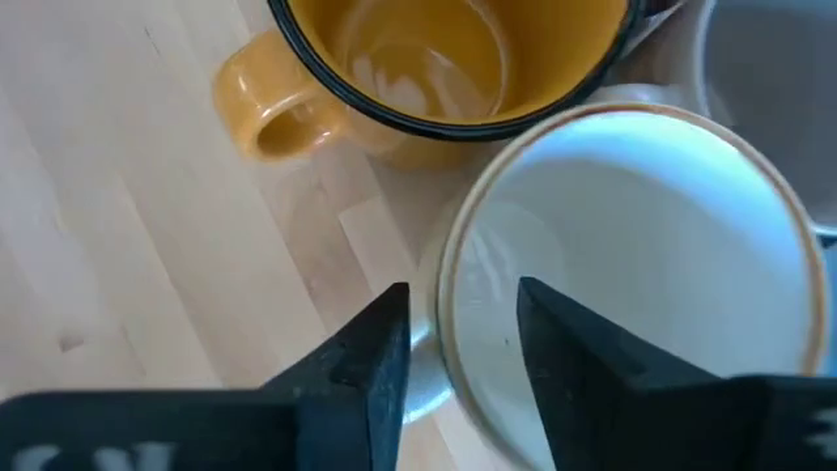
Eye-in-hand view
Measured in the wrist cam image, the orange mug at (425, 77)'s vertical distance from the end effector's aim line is 5.5 centimetres up.
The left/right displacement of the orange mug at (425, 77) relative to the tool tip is 0.8 centimetres left.
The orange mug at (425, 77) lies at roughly 20.3 centimetres from the camera.
